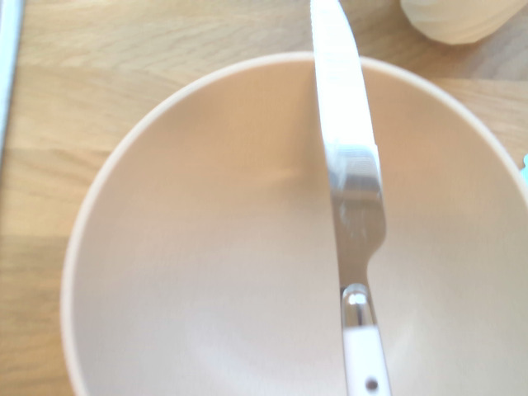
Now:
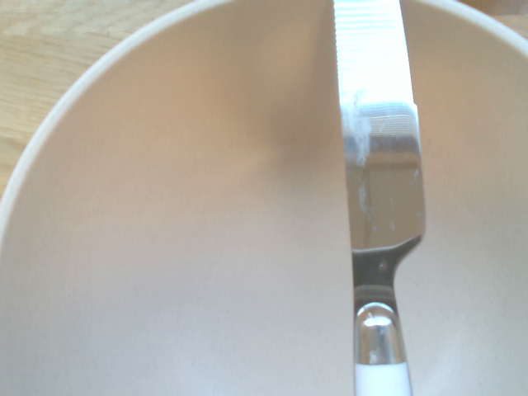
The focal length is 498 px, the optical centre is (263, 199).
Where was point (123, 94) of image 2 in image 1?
[175, 125]
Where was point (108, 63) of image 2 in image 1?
[170, 103]
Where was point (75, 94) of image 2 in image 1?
[145, 124]
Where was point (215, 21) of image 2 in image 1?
[247, 78]
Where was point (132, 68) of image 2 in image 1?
[185, 107]
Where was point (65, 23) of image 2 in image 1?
[111, 61]
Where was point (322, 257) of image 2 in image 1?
[310, 260]
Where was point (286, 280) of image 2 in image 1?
[281, 277]
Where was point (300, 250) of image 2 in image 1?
[293, 253]
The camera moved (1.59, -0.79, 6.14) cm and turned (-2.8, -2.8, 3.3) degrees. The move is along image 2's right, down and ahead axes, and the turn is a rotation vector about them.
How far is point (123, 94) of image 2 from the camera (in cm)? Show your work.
In image 1: (175, 125)
Lens distortion: small
With the camera's turn undone = (175, 125) rotated by (2.8, 2.8, -3.3) degrees = (194, 105)
Disparity in x = 194 - 123 = 71 px
Pixels from centre = 194 - 263 = -69 px
Depth = (focal length * move right - pixels from centre * move ahead) / disparity = (498 * 1.59 - (-69) * 6.14) / 71 = (791.82 - (-423.66)) / 71 = 1215.48 / 71 = 17.1 cm
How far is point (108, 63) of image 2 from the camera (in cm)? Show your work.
In image 1: (170, 103)
Lens distortion: small
With the camera's turn undone = (170, 103) rotated by (2.8, 2.8, -3.3) degrees = (188, 83)
Disparity in x = 188 - 108 = 80 px
Pixels from centre = 188 - 263 = -75 px
Depth = (focal length * move right - pixels from centre * move ahead) / disparity = (498 * 1.59 - (-75) * 6.14) / 80 = (791.82 - (-460.5)) / 80 = 1252.32 / 80 = 15.7 cm
